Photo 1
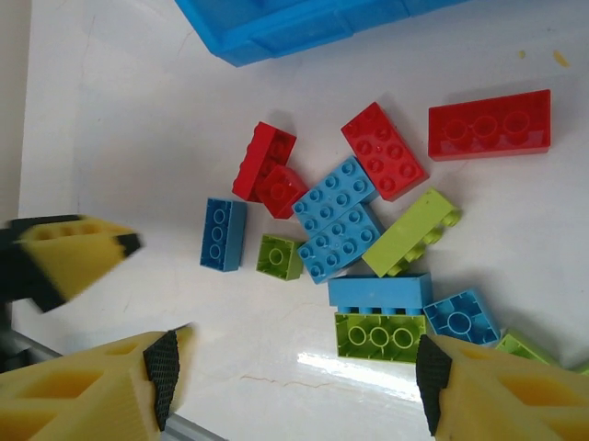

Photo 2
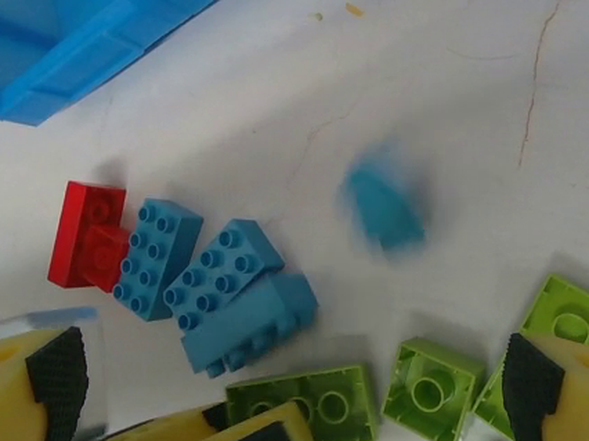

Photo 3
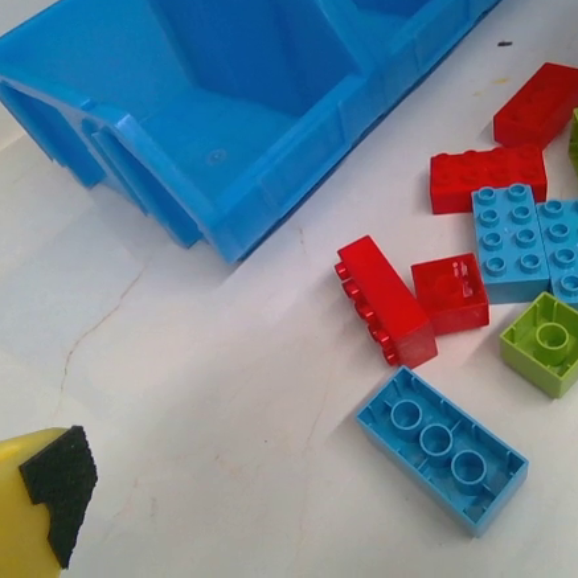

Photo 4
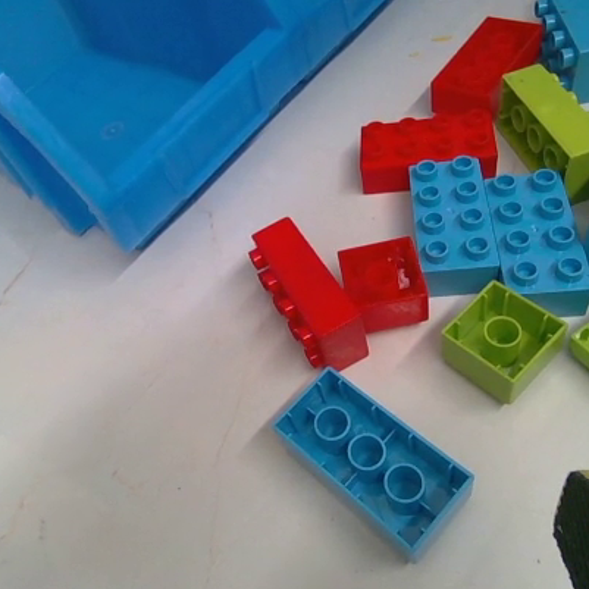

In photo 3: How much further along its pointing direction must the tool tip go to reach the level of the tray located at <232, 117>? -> 36.4 cm
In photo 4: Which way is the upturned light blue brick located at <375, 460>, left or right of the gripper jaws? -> Right
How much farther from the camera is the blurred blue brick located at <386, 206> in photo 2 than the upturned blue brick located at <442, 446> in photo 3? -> 4.3 cm
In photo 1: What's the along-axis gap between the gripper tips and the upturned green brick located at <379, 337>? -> 11.5 cm
